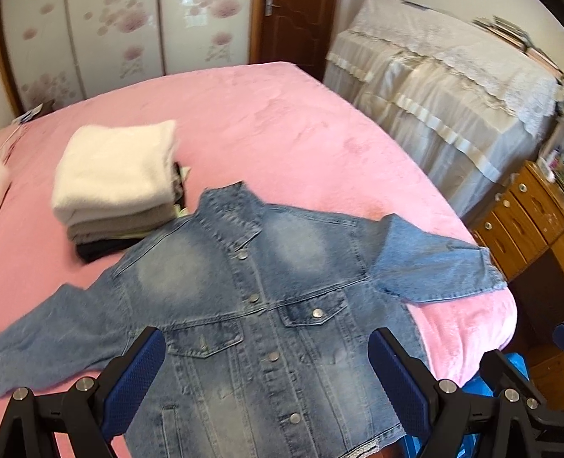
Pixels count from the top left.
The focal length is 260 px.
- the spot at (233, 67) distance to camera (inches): 53.3
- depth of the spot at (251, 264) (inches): 19.8
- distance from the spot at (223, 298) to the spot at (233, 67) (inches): 56.6
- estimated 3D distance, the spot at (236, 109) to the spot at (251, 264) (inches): 27.9
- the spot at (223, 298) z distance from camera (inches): 17.8
